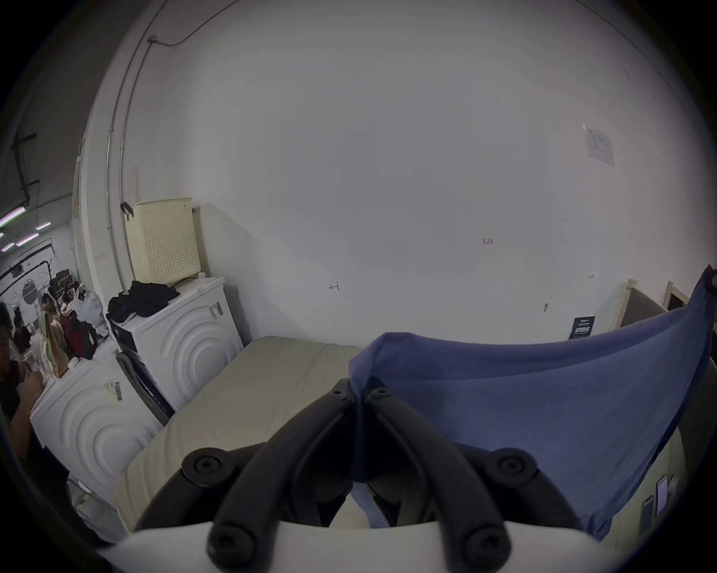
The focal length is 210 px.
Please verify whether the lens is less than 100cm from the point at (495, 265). Yes.
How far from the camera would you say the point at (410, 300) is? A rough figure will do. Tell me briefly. 87cm from the camera.
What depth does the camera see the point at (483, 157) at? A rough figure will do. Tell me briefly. Roughly 59cm from the viewpoint.
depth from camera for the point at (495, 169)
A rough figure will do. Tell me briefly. Roughly 60cm from the viewpoint.
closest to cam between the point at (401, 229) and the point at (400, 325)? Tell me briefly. Looks like the point at (401, 229).
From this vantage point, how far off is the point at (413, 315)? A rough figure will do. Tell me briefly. Approximately 89cm.
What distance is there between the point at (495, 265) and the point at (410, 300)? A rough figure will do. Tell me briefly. Estimated: 38cm.
